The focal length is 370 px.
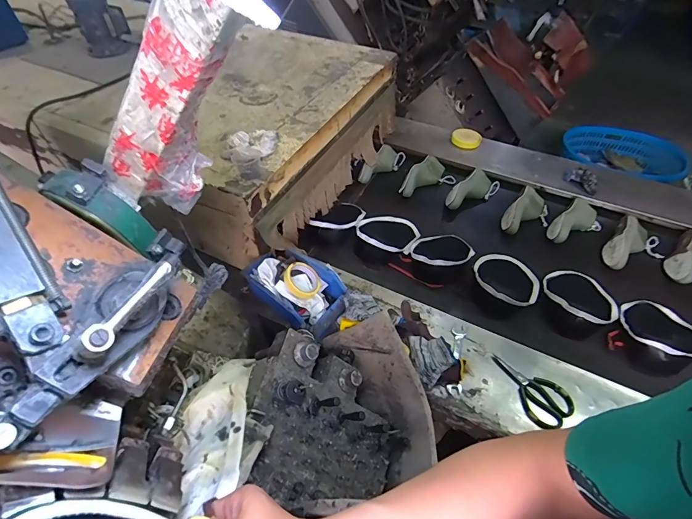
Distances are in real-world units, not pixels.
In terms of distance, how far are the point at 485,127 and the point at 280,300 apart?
1.177 meters

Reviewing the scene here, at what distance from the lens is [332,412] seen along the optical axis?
0.704 m

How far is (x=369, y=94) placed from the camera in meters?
1.192

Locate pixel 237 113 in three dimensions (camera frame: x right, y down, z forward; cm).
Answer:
(-30.2, -40.7, 102.4)

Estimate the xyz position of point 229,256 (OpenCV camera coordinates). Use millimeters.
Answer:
(-329, -8, 1035)

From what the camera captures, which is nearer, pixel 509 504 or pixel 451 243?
pixel 509 504

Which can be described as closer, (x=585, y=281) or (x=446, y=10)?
(x=585, y=281)

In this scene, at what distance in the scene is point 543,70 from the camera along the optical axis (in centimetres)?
146.0

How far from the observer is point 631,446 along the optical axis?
27.8 cm

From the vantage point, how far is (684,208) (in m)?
1.185

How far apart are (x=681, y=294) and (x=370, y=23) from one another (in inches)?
56.55

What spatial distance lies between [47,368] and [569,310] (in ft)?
3.418

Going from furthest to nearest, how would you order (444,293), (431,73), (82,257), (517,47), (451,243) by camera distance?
(431,73), (517,47), (451,243), (444,293), (82,257)

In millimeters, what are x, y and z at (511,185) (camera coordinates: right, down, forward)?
(596, -267, 1321)

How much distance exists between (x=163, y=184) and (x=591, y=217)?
1317 mm

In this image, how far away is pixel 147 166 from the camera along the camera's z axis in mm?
332

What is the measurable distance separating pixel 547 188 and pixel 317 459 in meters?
1.166

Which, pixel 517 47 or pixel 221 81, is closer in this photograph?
pixel 221 81

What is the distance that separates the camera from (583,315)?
928mm

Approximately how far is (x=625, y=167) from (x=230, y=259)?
229.8cm

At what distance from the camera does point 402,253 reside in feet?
3.577

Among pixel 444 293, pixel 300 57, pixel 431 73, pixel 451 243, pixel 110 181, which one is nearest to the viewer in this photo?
pixel 110 181

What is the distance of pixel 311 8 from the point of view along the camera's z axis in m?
1.529
